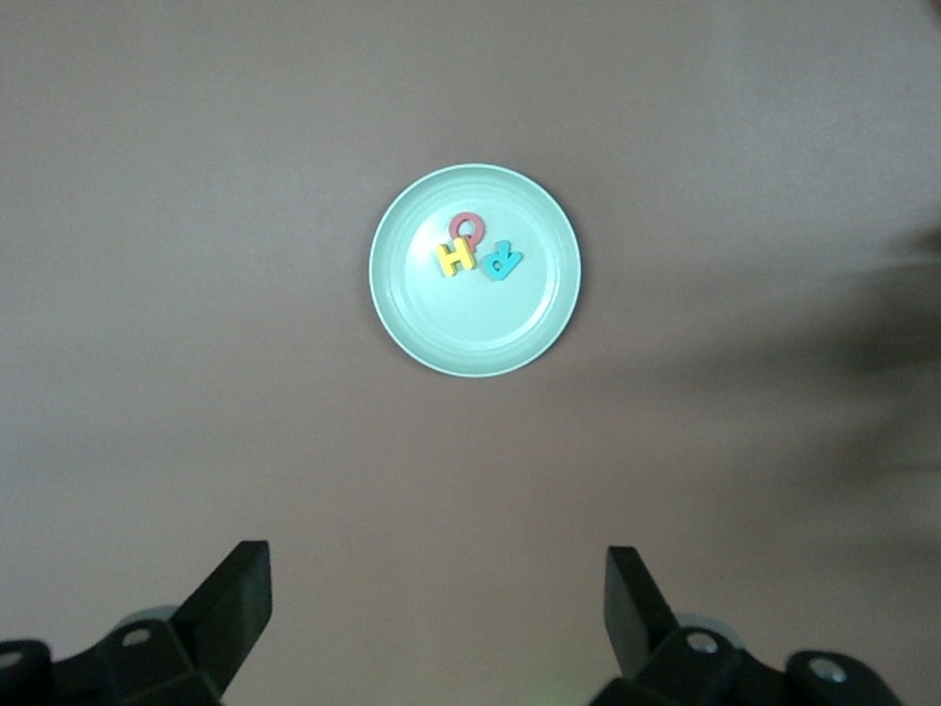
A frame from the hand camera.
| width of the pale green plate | 20.0 centimetres |
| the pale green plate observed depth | 56.8 centimetres |
